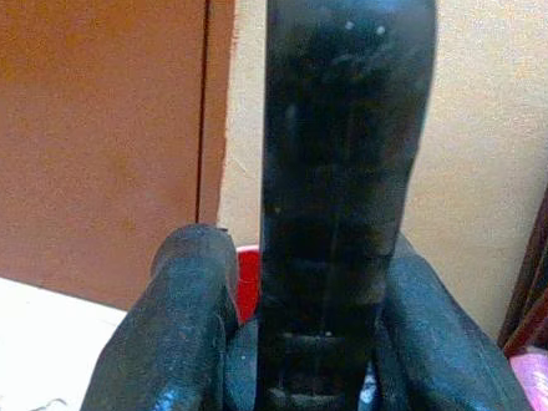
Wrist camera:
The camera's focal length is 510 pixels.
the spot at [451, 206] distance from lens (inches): 27
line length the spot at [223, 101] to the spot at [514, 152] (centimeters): 38
